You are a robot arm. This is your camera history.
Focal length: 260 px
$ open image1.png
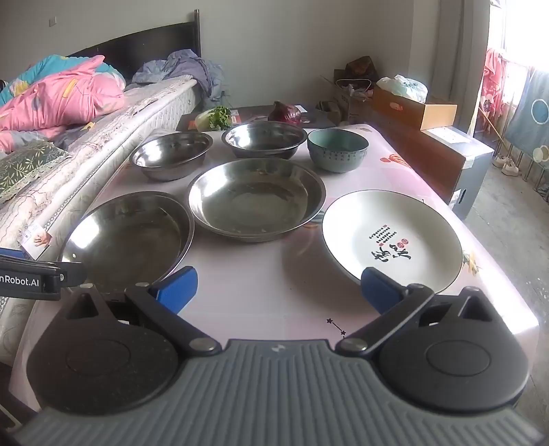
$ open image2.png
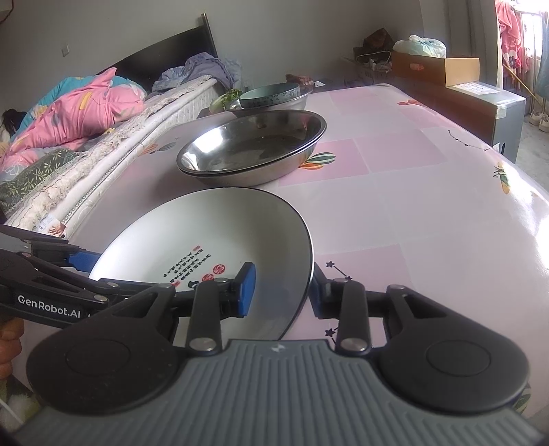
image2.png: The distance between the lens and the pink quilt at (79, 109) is 0.674 metres.
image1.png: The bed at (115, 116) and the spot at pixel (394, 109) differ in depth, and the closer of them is the bed at (115, 116).
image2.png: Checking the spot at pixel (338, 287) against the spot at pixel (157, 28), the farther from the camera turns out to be the spot at pixel (157, 28).
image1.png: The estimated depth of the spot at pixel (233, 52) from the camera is 1.652 metres.
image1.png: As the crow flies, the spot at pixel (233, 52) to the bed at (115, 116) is 1.326 metres.
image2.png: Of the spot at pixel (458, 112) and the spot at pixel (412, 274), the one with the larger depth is the spot at pixel (458, 112).
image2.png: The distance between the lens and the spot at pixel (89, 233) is 0.297 metres.
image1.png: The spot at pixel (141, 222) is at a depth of 0.329 metres.
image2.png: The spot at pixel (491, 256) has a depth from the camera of 0.142 metres.
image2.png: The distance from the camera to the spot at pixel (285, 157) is 0.250 metres.
